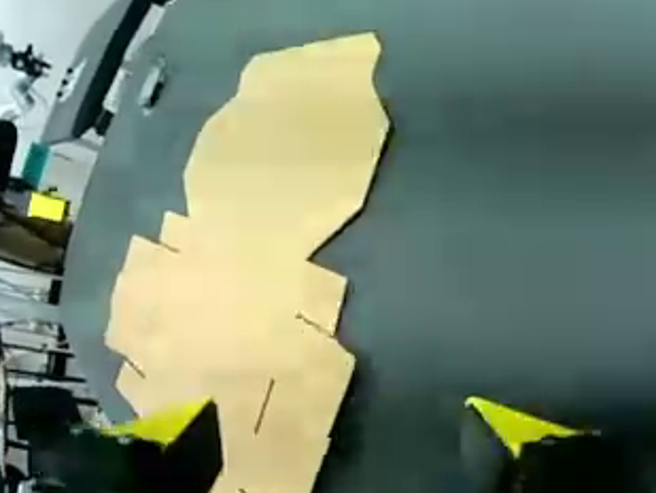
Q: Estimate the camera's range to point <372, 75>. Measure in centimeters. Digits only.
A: 31.3
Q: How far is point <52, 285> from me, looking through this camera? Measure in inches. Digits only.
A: 75.2
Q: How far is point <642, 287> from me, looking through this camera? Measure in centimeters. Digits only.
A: 16.1
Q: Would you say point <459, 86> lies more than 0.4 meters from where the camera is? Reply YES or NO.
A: NO
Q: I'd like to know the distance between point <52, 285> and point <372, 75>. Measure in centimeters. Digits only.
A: 215.4
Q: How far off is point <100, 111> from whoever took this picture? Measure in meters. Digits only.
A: 1.283
